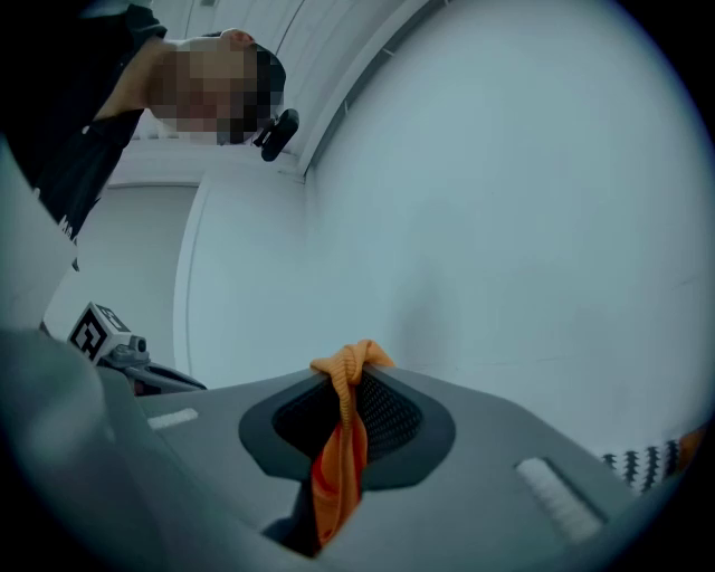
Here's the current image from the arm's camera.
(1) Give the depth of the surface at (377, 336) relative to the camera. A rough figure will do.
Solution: It's about 29 inches away.
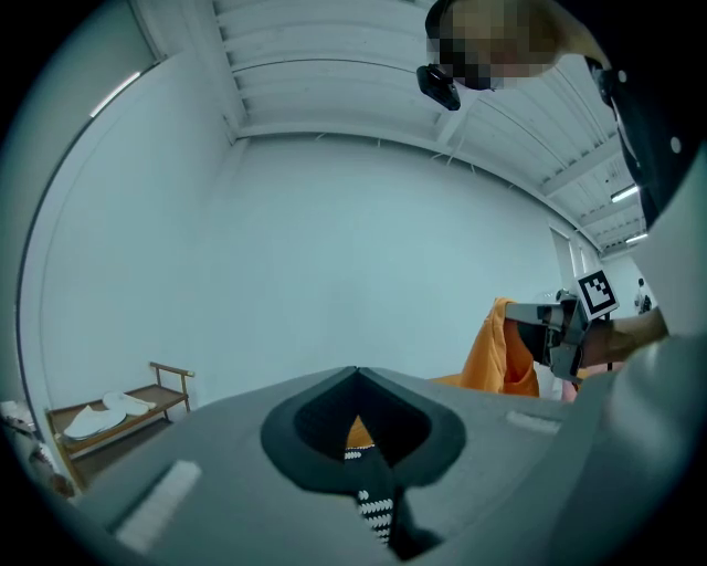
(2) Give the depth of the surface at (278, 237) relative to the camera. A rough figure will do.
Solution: It's about 41 inches away.
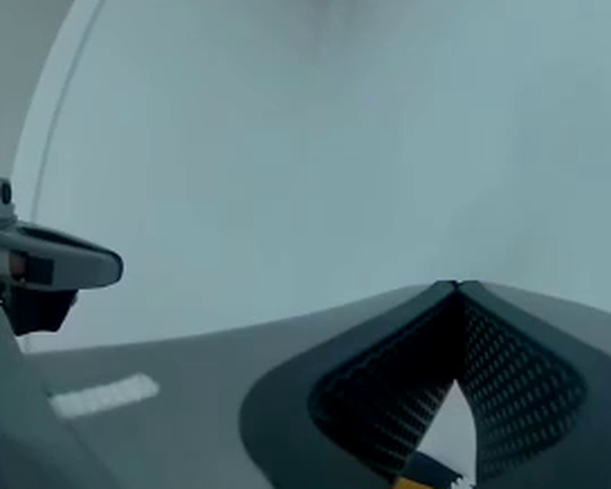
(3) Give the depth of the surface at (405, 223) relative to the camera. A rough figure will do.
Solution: It's about 33 inches away.
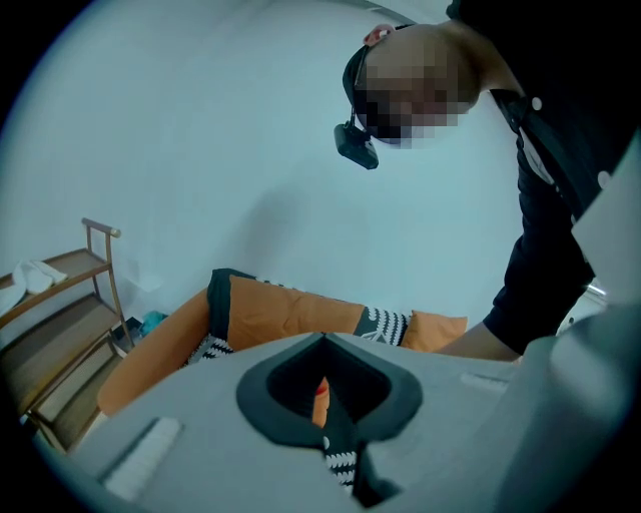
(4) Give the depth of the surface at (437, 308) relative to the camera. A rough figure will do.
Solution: It's about 32 inches away.
